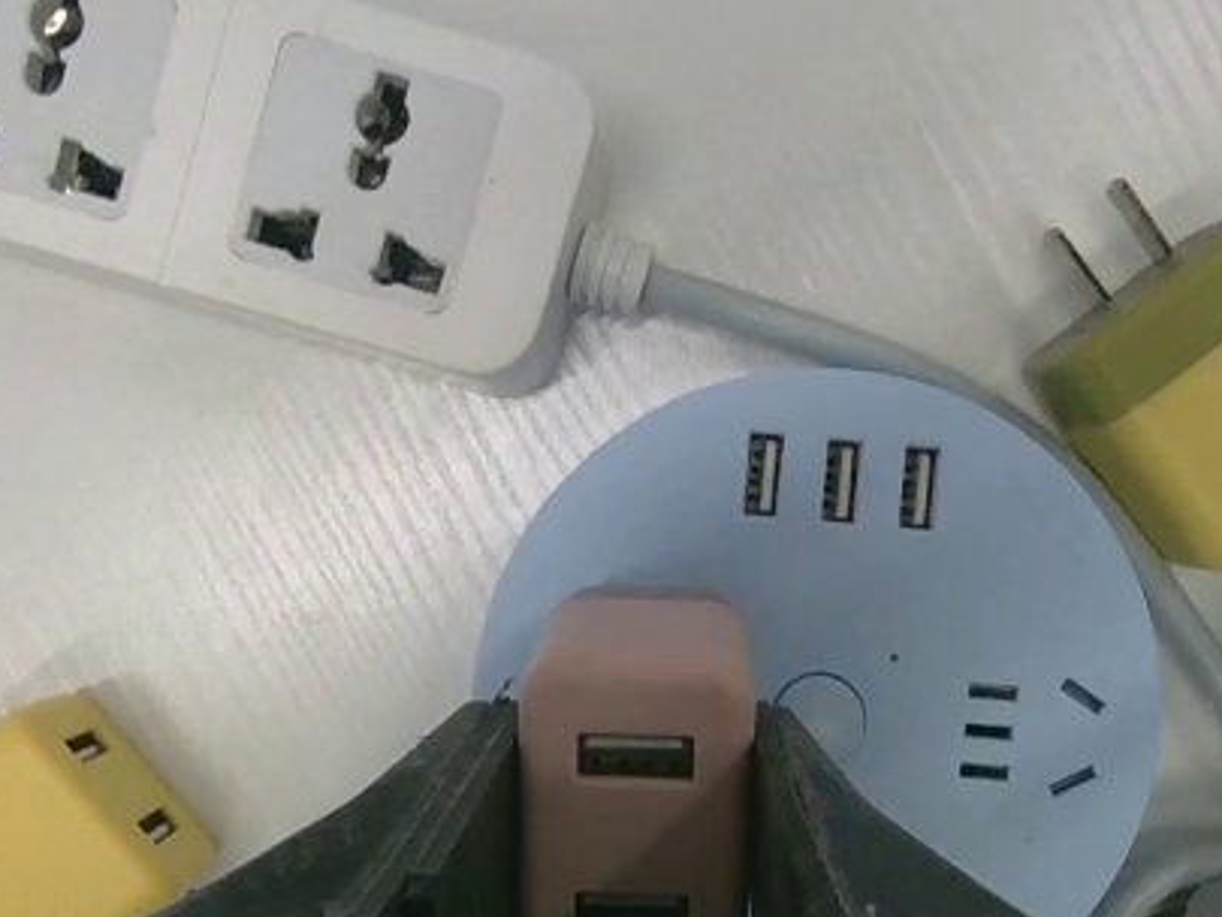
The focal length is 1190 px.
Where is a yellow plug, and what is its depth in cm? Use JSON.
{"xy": [1217, 390], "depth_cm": 18.2}
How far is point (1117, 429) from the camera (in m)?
0.184
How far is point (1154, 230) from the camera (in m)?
0.199
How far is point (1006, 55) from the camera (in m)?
0.200
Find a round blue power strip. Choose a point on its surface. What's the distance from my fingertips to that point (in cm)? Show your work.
Where the fingertips would meet: at (634, 719), depth ≈ 15.0 cm
Round blue power strip: at (936, 592), depth ≈ 18.0 cm
Ahead = object depth − fingertip depth = 18.0 − 15.0 = 3.0 cm
Right of the fingertips ≈ 4.5 cm
Down from the fingertips ≈ -1.6 cm
Total distance = √(ahead² + right² + down²) = √(3.0² + 4.5² + (-1.6)²) = 5.6 cm
